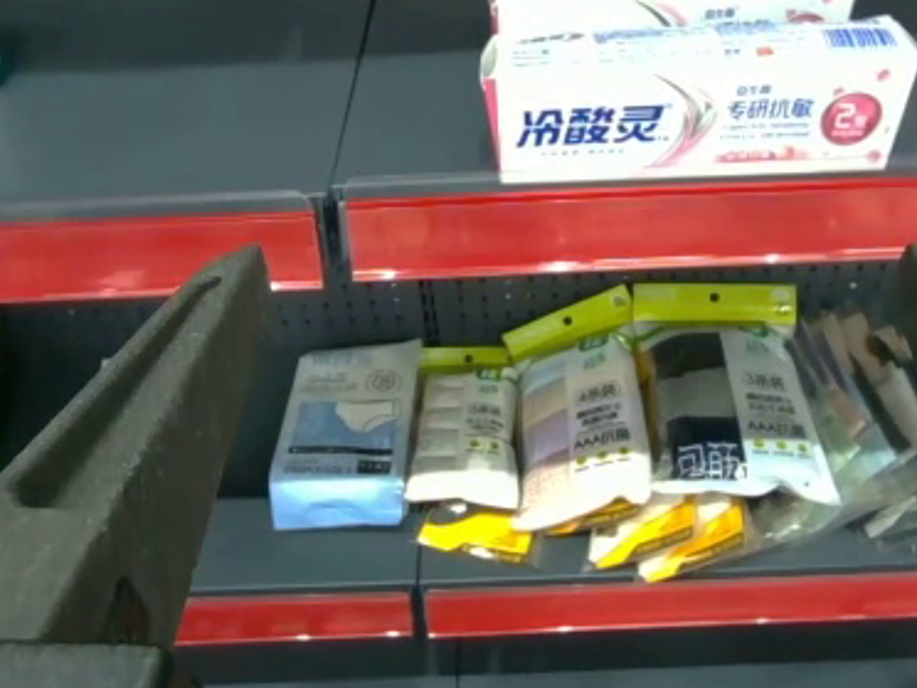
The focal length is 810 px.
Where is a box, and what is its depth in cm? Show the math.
Pixel: (733, 99)
Edges: (490, 108), (909, 93)
Size in the image = sqrt((909 - 490)^2 + (108 - 93)^2) = 419 px
Actual size: about 18.1 cm
Distance = focal length * actual size / size in the image = 810 * 18.1 / 419 = 35.0 cm
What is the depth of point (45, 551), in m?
0.075
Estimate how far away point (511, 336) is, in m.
0.834
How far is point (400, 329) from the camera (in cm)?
84.7
